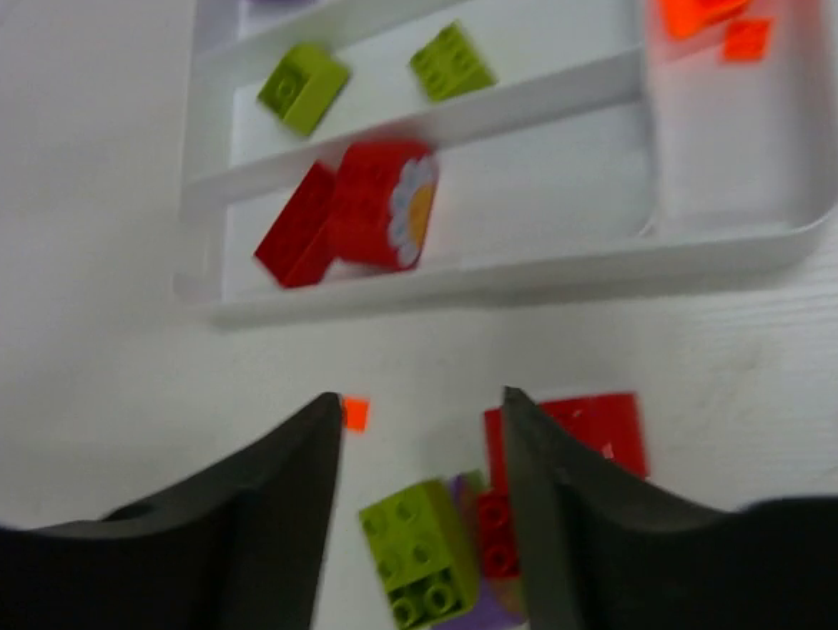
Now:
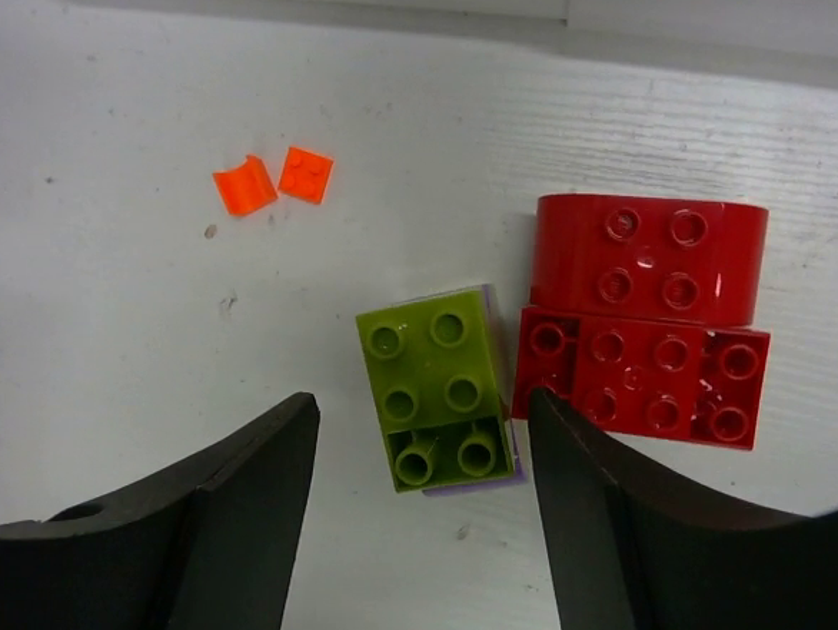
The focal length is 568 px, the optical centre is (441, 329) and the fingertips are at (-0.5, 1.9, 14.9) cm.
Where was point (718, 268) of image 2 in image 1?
[608, 439]
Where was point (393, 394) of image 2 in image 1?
[381, 562]
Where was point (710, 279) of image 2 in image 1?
[602, 448]
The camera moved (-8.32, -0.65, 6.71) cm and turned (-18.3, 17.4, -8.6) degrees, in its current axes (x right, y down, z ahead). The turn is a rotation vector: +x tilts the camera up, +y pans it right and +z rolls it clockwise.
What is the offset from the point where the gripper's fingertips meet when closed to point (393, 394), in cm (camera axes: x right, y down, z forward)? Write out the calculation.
Same point in image 1: (381, 562)
Lens distortion: small
Corrected for the turn = (381, 562) rotated by (18.3, -17.4, 8.6) degrees = (184, 355)
Shift in x = 184 - 393 = -209 px
Pixels from centre = 184 - 441 = -257 px
Depth = (focal length × move right - pixels from centre × move ahead) / shift = (568 × (-8.32) - (-257) × 6.71) / (-209) = (-4725.76 - (-1724.47)) / (-209) = -3001.29 / (-209) = 14.4 cm
Right of the camera = (x - centre x) × depth / focal length = (393 - 441) × 14.4 / 568 = -1.2 cm
Down from the camera = (y - centre y) × depth / focal length = (394 - 329) × 14.4 / 568 = 1.6 cm
From the fingertips = (right, down, depth) - fingertips = (-1.2, 1.6, 14.4) - (-0.5, 1.9, 14.9) = (-0.7, -0.3, -0.5) cm
Would the fingertips close on that exact spot? yes
